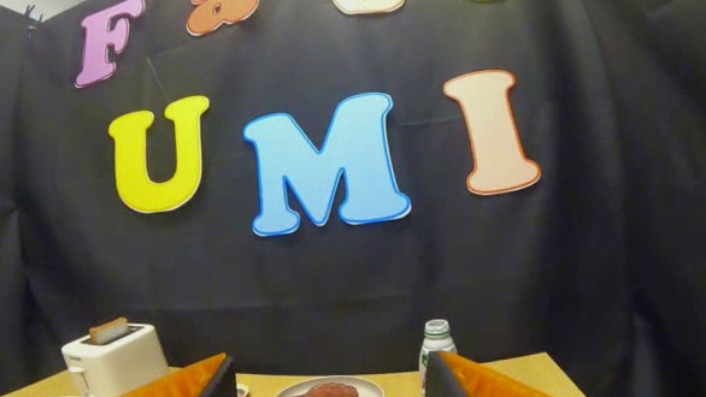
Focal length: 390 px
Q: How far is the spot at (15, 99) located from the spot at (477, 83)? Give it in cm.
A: about 149.6 cm
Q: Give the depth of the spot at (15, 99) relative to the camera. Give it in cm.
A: about 97.4 cm
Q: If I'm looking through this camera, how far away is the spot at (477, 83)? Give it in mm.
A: about 867 mm
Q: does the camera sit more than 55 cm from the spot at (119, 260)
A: yes
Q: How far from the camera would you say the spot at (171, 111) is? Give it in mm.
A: about 968 mm
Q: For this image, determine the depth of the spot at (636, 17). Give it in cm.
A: about 63.2 cm
